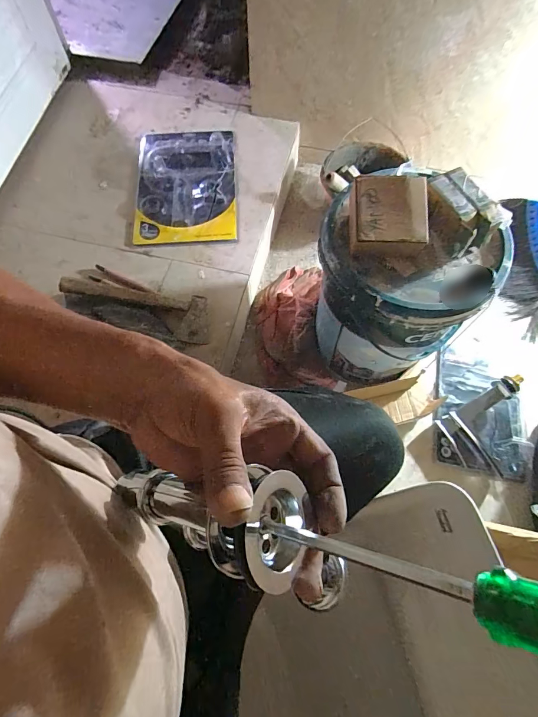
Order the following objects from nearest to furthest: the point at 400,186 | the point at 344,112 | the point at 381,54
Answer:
the point at 400,186 < the point at 381,54 < the point at 344,112

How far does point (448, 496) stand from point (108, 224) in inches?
38.04

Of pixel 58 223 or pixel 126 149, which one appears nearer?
pixel 58 223

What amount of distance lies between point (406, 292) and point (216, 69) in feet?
3.556

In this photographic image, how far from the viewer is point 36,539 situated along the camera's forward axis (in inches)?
7.69

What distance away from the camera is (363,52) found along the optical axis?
95.0cm

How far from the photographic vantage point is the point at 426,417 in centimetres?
85.1

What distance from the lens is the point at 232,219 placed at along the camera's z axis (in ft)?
3.122

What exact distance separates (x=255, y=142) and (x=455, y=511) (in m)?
1.038

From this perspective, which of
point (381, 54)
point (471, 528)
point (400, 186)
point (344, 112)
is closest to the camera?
point (471, 528)

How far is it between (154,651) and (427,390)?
2.613 feet

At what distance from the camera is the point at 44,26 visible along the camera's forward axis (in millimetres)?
1040

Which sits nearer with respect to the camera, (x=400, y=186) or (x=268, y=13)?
(x=400, y=186)

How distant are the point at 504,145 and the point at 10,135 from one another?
1298 mm

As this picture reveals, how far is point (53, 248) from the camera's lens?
932 mm

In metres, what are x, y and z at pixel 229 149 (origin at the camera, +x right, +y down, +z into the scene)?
(-0.112, -0.586, 1.044)

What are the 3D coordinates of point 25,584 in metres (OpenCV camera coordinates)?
(-0.123, 0.114, 0.188)

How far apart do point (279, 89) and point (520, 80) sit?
620mm

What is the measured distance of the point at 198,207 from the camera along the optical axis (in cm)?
95.0

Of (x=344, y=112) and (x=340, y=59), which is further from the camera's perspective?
(x=344, y=112)

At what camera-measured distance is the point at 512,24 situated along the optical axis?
2.733ft

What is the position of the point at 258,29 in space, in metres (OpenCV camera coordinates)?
(-0.028, -0.899, 1.015)

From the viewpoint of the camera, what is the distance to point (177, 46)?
1230 millimetres
